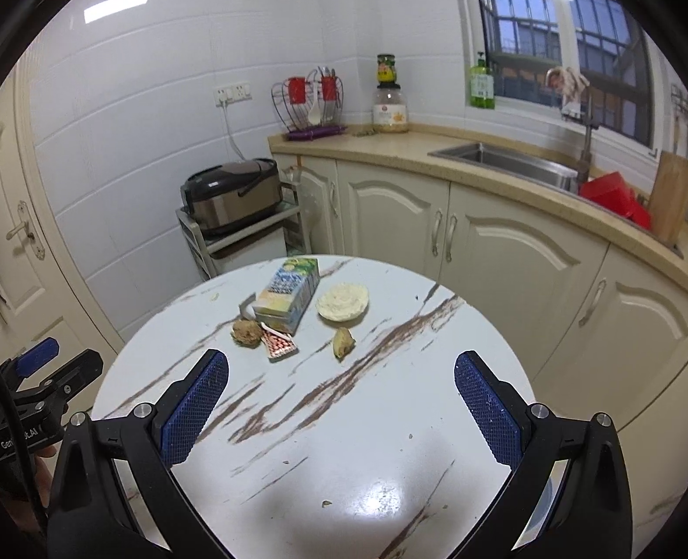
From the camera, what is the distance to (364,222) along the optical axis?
914 millimetres

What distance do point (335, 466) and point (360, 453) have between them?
2.5cm

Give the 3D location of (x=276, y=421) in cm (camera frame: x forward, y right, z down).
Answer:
(23.7, -6.6, 14.1)

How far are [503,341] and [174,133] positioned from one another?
117.9cm

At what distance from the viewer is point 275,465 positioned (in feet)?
0.651

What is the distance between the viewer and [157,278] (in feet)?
3.206

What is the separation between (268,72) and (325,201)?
675 millimetres

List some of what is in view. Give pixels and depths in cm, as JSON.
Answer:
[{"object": "sink", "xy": [504, 160], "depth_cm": 79.6}]

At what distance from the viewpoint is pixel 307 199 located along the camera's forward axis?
1.084 metres

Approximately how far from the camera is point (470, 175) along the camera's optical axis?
551 millimetres

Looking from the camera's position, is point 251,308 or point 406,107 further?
point 406,107

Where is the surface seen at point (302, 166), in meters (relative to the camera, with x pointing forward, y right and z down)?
(1.010, -0.165, -0.451)

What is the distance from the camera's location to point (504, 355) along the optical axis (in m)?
0.271

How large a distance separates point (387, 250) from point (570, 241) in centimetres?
58.4

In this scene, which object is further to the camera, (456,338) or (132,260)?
(132,260)

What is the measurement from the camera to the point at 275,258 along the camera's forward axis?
3.477 feet

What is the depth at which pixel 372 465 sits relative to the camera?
0.196 metres

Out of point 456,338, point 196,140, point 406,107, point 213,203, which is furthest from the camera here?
point 406,107
